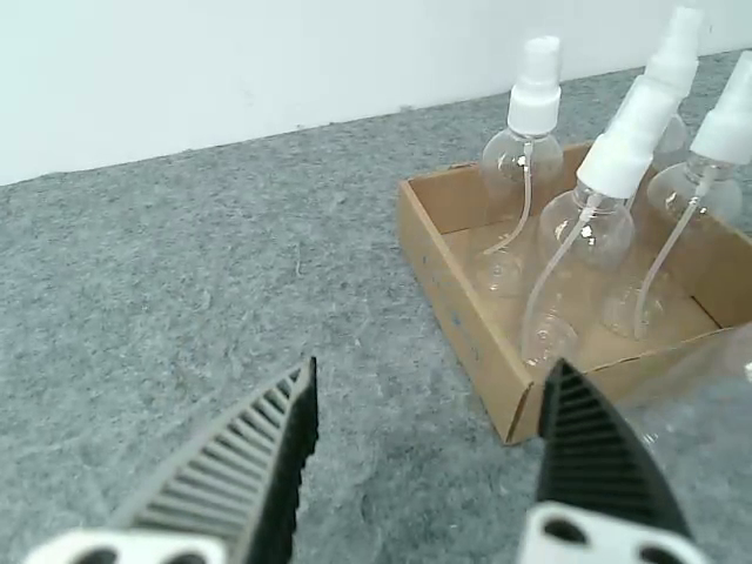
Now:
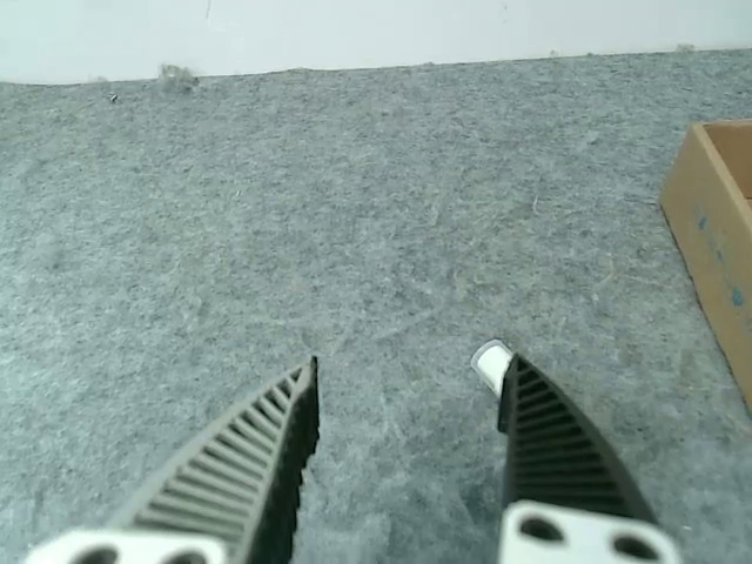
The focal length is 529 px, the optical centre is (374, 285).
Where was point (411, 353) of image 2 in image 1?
hidden
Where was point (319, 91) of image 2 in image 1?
[77, 193]
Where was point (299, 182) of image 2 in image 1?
[63, 293]
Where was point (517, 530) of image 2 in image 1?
on the gripper
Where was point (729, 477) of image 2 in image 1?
[480, 471]
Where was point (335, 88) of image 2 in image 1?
[94, 188]
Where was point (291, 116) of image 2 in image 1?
[49, 225]
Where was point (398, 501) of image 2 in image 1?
out of view
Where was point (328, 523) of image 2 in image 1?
out of view
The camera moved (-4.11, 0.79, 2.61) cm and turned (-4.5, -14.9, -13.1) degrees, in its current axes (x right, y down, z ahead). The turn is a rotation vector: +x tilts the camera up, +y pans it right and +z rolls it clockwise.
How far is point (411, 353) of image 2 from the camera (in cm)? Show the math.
Same point in image 1: hidden, so can't triangulate
Depth: about 22.4 cm
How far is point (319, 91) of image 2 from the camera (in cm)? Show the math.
Same point in image 1: (77, 193)
Lens distortion: small
Corrected for the turn = (77, 193) rotated by (4.5, 14.9, 13.1) degrees = (263, 115)
Disparity in x = 263 - 319 = -56 px
Pixels from centre = 263 - 374 = -111 px
Depth = (focal length * move right - pixels from centre * move ahead) / disparity = (529 * (-4.11) - (-111) * 2.61) / (-56) = (-2174.19 - (-289.71)) / (-56) = -1884.48 / (-56) = 33.7 cm
